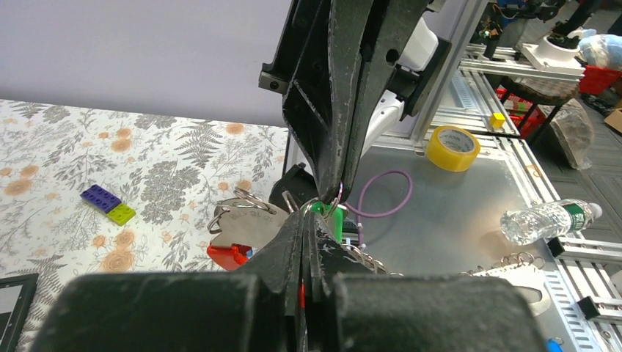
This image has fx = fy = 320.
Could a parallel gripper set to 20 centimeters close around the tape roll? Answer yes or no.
Yes.
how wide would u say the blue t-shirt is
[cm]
Can't see any blue t-shirt.
